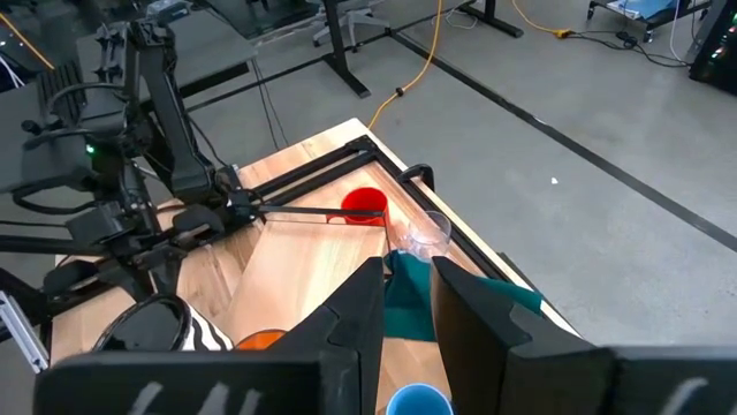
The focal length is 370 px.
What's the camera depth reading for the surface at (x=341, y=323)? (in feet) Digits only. 0.2
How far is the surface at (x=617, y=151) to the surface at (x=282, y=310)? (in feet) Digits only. 7.2
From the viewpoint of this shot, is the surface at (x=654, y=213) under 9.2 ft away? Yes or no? yes
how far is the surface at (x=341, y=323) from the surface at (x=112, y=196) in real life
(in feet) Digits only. 1.5
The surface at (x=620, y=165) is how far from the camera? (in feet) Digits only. 6.5
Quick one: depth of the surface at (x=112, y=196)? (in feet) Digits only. 1.4
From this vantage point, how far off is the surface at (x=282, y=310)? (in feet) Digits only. 1.6
